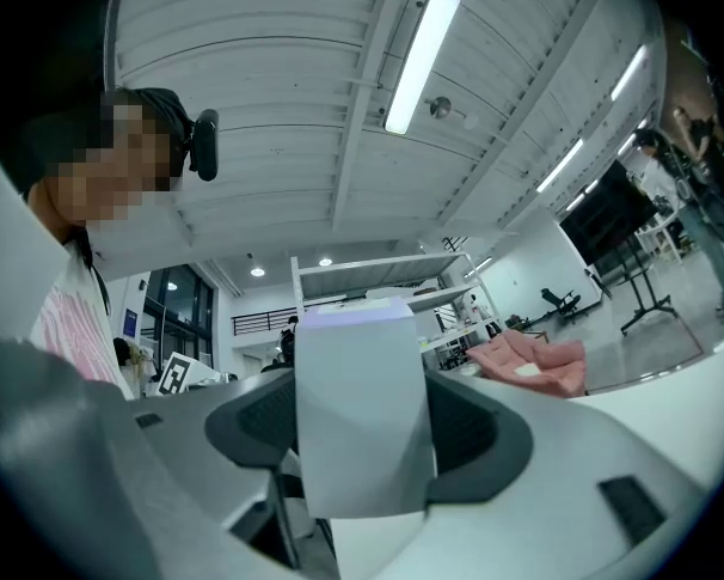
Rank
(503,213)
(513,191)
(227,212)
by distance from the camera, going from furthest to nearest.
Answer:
(503,213), (513,191), (227,212)

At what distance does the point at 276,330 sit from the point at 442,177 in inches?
292.67

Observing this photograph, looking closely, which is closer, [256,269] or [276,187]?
[276,187]

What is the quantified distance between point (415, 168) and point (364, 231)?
3.529 feet

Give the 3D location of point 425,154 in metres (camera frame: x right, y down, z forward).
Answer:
(0.752, -1.569, 1.702)

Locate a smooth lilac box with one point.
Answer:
(360, 394)

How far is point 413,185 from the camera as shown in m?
2.13

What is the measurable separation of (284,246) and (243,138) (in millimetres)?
1357

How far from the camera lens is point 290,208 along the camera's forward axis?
1.96 meters

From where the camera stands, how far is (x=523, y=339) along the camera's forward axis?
122.3 cm

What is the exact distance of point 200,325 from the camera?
14.965 feet

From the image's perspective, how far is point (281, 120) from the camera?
1047 millimetres

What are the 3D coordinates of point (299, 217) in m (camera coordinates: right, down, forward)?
(-0.808, -0.930, 2.118)

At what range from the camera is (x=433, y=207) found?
103.14 inches

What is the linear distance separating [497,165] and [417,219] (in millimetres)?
1559

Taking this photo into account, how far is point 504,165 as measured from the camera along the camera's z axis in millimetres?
1952

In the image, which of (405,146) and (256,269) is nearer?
(405,146)

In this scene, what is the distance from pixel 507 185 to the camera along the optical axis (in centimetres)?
238.3
